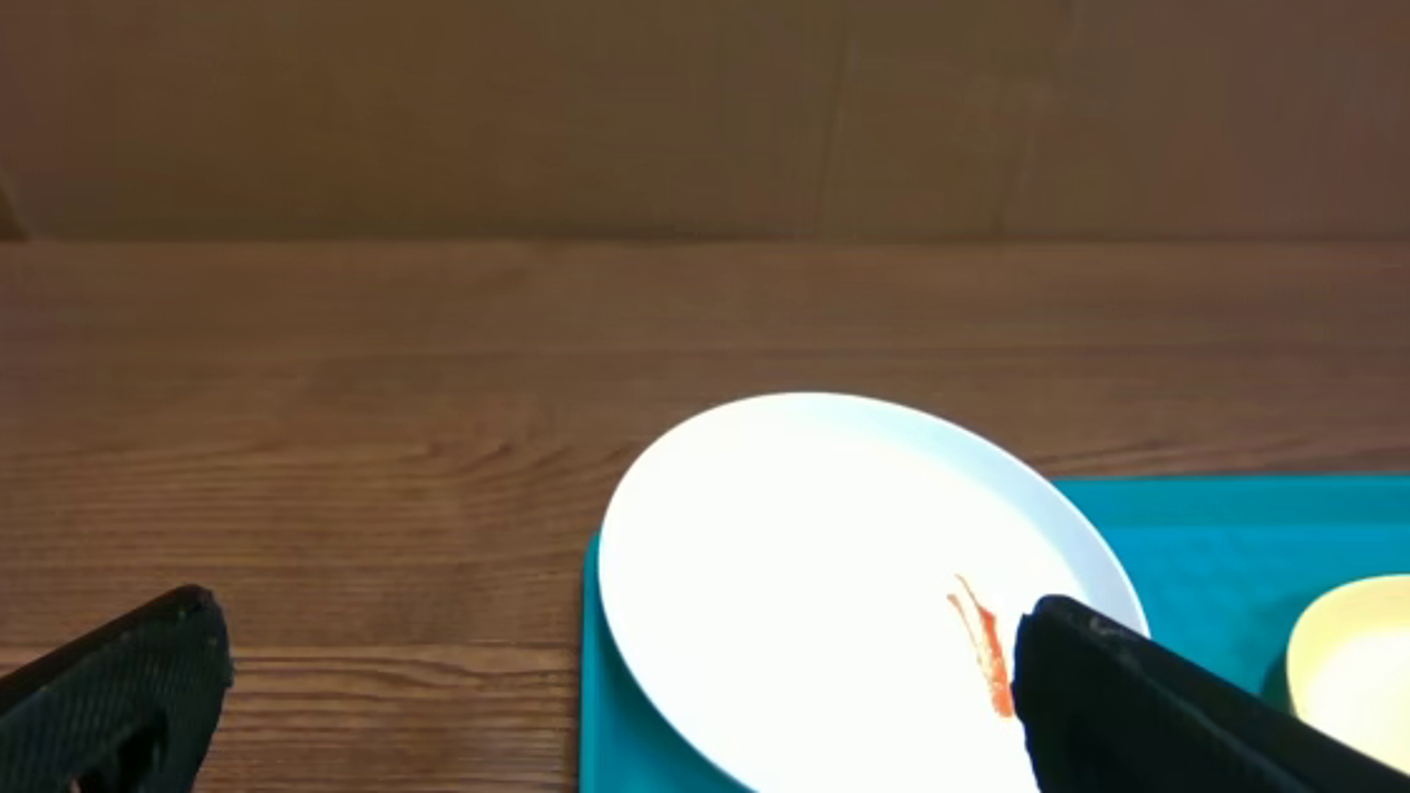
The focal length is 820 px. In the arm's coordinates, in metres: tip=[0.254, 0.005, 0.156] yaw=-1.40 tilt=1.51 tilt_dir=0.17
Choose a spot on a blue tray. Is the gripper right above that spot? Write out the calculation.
Blue tray: pixel (1237, 545)
Where the gripper would land: below the picture
Error right in the picture ≈ 0.262 m
Error up in the picture ≈ 0.189 m
Picture right, in the arm's axes = (cos(yaw), sin(yaw)) = (cos(-1.40), sin(-1.40)) = (0.170, -0.985)
Picture up, in the arm's axes = (-sin(yaw), cos(yaw)) = (0.985, 0.170)
Move = error right × picture right + error up × picture up = 0.262 × (0.170, -0.985) + 0.189 × (0.985, 0.170) = (0.231, -0.226) m
Goal = tip + move = (0.254, 0.005) + (0.231, -0.226) = (0.485, -0.221) m
Length of the move = √(0.231² + (-0.226)²) = 0.323 m
Lined up (within 0.02 m)? 0.323 ≥ 0.02, so no
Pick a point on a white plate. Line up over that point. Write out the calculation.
White plate: pixel (806, 512)
Where the gripper would land: below the picture
Error right in the picture ≈ 0.079 m
Error up in the picture ≈ 0.192 m
Picture right, in the arm's axes = (cos(yaw), sin(yaw)) = (cos(-1.40), sin(-1.40)) = (0.170, -0.985)
Picture up, in the arm's axes = (-sin(yaw), cos(yaw)) = (0.985, 0.170)
Move = error right × picture right + error up × picture up = 0.079 × (0.170, -0.985) + 0.192 × (0.985, 0.170) = (0.203, -0.045) m
Goal = tip + move = (0.254, 0.005) + (0.203, -0.045) = (0.457, -0.040) m
Length of the move = √(0.203² + (-0.045)²) = 0.208 m
Already lined up (within 0.02 m)? 0.208 ≥ 0.02, so no
